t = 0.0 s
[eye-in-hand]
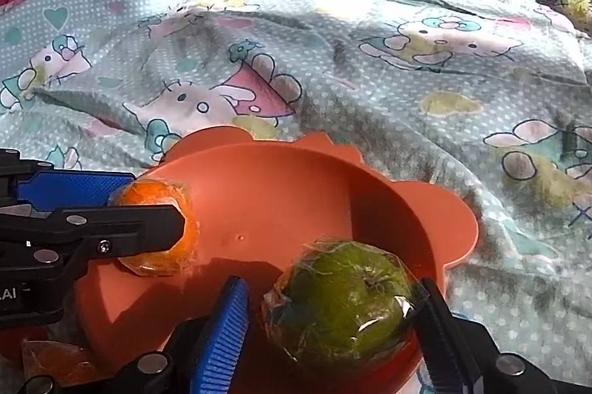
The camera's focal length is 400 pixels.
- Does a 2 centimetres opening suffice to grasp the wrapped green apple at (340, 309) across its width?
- no
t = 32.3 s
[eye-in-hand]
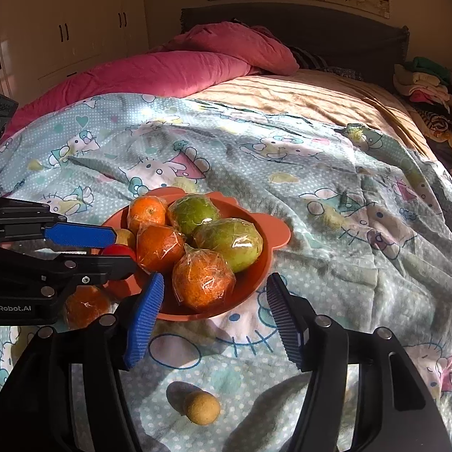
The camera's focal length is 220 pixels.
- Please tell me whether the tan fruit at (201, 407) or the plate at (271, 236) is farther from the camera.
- the plate
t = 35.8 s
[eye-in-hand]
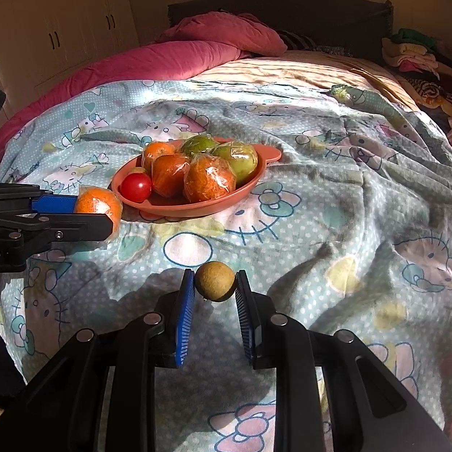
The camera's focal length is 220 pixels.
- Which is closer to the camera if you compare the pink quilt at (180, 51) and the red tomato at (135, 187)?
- the red tomato
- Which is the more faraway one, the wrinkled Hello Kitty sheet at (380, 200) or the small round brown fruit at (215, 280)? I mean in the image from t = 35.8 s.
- the wrinkled Hello Kitty sheet
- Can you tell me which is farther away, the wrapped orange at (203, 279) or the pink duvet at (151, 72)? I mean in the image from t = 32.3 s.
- the pink duvet
